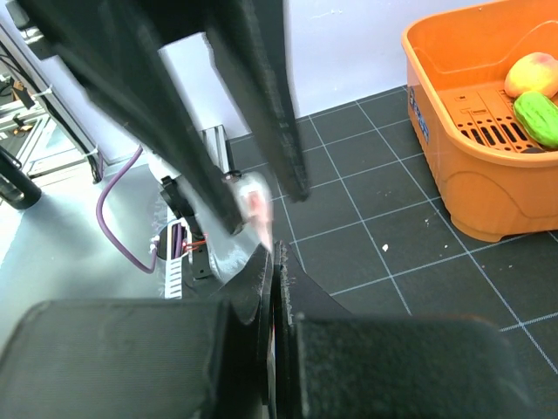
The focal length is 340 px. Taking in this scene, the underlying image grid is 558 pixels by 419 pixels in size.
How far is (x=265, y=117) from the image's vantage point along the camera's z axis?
4.20 inches

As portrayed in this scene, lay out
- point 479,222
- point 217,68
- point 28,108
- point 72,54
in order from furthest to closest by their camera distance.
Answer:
point 28,108
point 479,222
point 217,68
point 72,54

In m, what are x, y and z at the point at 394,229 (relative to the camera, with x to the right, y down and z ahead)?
(0.169, 0.030, 0.506)

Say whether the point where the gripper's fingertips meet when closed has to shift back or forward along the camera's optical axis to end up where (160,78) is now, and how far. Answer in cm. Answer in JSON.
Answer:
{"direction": "back", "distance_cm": 6.7}

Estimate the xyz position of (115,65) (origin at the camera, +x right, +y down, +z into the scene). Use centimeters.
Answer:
(-3.8, -3.3, 7.8)

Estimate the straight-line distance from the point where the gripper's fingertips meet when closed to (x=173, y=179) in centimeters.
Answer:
34.0

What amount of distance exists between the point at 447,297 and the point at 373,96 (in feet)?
1.585

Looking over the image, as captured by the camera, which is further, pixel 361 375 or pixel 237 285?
pixel 237 285

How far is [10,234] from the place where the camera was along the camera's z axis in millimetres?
704

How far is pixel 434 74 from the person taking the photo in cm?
63.3

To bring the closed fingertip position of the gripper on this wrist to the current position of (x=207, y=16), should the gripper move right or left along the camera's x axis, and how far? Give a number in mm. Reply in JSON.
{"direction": "left", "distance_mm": 21}

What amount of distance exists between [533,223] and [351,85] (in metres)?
0.498

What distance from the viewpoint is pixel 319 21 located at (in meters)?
0.673

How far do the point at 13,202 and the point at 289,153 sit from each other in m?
0.856

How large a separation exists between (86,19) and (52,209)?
0.800 meters

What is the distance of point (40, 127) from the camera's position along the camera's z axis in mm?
1023

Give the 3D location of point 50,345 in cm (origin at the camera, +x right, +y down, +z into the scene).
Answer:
(-2.1, 1.2, 3.1)

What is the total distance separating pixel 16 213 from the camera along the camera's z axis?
29.52 inches

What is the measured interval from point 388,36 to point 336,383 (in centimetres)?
81.6

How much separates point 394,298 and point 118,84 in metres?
0.425

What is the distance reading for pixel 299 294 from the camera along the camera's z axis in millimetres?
88

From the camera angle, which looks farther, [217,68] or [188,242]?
[188,242]

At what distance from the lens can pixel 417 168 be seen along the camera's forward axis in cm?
57.7

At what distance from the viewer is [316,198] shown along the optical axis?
0.583m

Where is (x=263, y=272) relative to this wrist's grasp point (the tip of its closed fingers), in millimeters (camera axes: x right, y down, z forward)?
(-2, 2, -44)

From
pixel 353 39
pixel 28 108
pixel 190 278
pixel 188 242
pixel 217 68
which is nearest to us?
pixel 217 68

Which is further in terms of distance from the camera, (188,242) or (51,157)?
(51,157)
